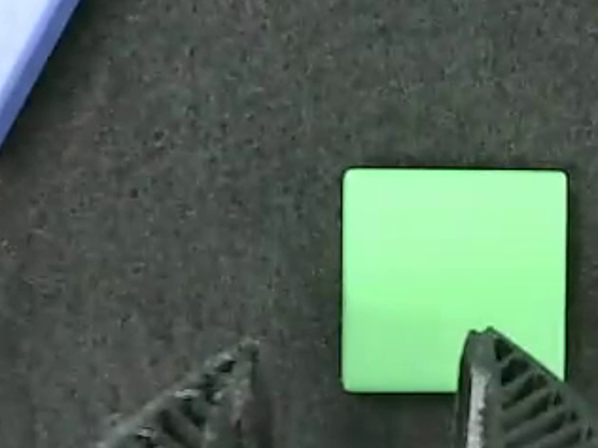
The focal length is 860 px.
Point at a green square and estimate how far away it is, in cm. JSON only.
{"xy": [453, 254], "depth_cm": 13.6}
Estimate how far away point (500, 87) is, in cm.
14.4
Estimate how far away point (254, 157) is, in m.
0.144
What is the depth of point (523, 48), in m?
0.144
